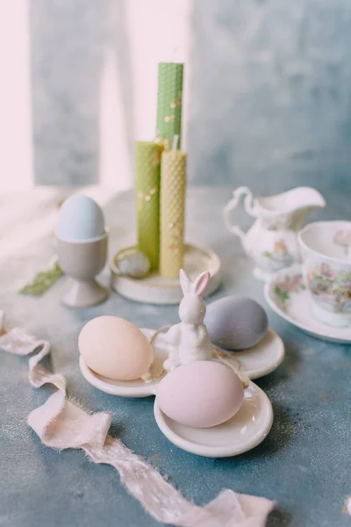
[INFO] the white bunny figurine real-world length: 6.7 cm.
[INFO] estimated depth of the white egg cup: 70.4 cm.
[INFO] the pastel pink egg at (200, 394) measured width: 4.4 cm.
[INFO] width of the yellow beeswax candle at (172, 212): 2.2 cm.
[INFO] real length of the white egg cup: 6.0 cm.
[INFO] length of the yellow beeswax candle at (172, 212): 12.4 cm.
[INFO] the white bunny figurine distance from lens: 57.5 cm.
